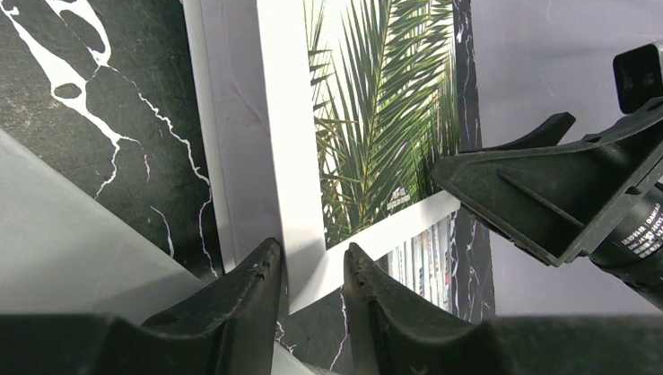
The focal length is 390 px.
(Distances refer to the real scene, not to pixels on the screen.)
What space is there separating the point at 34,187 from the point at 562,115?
0.318 metres

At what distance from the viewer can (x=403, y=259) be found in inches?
10.63

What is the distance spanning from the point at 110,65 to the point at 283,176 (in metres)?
0.068

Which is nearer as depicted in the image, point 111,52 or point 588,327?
point 588,327

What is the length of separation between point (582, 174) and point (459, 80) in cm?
19.8

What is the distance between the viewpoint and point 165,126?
0.464 ft

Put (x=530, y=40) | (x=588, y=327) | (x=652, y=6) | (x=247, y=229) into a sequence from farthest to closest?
1. (x=530, y=40)
2. (x=652, y=6)
3. (x=247, y=229)
4. (x=588, y=327)

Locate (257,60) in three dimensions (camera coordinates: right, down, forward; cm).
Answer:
(-2.4, -4.1, 12.6)

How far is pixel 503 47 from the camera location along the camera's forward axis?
1.344 feet

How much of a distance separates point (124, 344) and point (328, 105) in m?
0.126

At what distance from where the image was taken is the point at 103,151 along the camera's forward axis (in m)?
0.124

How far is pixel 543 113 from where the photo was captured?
416 millimetres

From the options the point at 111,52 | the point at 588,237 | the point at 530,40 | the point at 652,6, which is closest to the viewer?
the point at 111,52

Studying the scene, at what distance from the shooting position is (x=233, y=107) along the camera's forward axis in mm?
143

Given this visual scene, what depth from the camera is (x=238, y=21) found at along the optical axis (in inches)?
5.11

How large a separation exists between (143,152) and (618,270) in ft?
0.907

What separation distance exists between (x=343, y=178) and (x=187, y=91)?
7.0 centimetres

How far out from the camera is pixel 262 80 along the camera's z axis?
4.99 inches

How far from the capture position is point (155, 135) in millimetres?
138

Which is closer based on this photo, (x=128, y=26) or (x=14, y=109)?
(x=14, y=109)

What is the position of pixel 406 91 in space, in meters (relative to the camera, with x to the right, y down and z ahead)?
(0.039, -0.050, 0.205)

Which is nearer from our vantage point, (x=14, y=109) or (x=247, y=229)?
(x=14, y=109)

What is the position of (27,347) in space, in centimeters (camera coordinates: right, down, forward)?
(-2.5, 1.3, 3.1)
